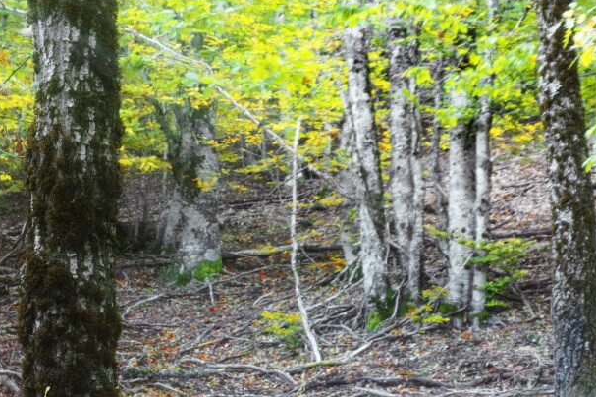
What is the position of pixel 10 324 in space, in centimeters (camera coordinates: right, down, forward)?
(-490, 213, 1184)

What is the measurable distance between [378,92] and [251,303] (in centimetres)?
662

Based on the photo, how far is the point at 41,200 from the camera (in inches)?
152

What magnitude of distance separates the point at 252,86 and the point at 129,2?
685cm

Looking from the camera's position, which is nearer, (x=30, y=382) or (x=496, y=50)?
(x=30, y=382)

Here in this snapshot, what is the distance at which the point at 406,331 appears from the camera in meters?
10.5

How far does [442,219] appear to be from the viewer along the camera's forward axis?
13.7 m

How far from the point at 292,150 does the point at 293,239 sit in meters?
1.63

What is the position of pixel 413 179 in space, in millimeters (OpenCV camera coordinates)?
(1903, -317, 10835)

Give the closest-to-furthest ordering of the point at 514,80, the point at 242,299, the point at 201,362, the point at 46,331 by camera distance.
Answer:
the point at 46,331 → the point at 514,80 → the point at 201,362 → the point at 242,299

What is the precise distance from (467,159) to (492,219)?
202 inches

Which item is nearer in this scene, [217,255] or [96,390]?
[96,390]

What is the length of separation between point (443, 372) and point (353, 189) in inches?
168

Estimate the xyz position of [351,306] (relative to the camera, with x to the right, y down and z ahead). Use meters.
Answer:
(0.96, 1.92, 12.11)

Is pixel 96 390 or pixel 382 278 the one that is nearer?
pixel 96 390

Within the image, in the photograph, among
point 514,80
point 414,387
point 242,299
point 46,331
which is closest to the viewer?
point 46,331

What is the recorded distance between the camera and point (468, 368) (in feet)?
28.7

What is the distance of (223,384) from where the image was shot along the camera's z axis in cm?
985

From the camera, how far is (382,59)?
42.7ft

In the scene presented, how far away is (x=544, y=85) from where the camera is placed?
6.19 m

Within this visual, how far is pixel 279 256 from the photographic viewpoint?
17.1 meters

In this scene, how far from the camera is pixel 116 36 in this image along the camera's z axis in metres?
4.14

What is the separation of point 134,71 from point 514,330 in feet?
28.2
